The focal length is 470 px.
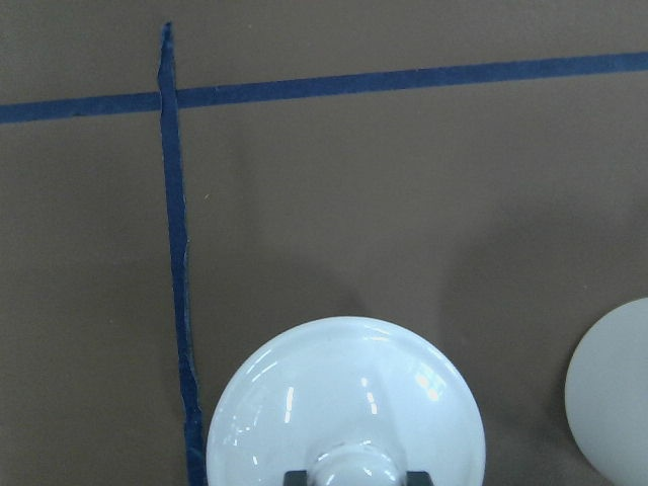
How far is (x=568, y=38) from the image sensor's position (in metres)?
0.242

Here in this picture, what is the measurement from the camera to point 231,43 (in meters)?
0.243

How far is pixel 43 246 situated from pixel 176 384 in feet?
0.325

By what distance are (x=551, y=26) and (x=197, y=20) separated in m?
0.183

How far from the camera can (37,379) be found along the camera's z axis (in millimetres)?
241

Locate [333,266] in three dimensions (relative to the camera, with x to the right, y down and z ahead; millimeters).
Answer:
(5, 11, 241)

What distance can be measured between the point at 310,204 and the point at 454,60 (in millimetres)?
105

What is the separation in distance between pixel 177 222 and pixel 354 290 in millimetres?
97

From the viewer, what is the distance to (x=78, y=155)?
0.795ft

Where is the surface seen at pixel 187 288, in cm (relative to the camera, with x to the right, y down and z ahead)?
(-7.0, 2.2, 24.1)

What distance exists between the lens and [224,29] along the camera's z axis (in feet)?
0.797

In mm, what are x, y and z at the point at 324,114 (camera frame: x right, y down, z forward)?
(0, -67, 242)

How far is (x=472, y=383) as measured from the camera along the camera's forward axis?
239mm

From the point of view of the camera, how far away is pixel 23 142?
0.243 m

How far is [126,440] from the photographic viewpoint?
24.1 cm

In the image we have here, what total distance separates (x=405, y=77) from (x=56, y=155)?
18.5cm

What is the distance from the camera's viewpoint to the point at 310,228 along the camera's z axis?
0.791 ft

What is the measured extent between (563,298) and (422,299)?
0.236 feet
